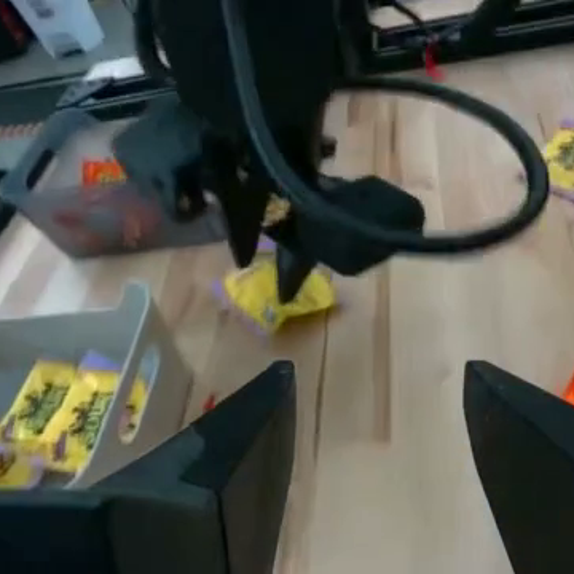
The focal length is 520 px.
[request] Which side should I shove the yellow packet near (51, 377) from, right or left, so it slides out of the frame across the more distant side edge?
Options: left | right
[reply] left
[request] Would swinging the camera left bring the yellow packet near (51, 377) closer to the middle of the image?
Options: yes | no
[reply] yes
